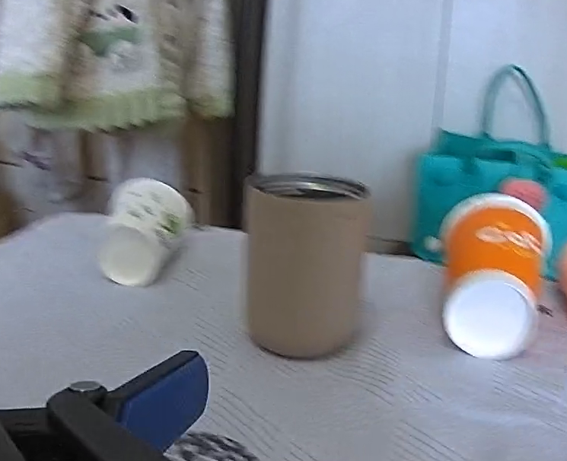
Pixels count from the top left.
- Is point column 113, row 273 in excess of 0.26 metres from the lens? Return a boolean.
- true
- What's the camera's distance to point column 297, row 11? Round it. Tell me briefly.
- Depth: 1.07 metres.
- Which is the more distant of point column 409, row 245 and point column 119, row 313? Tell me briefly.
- Point column 409, row 245 is deeper.
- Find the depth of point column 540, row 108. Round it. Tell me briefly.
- Somewhere near 0.97 metres.
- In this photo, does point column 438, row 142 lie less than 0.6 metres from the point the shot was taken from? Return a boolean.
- false
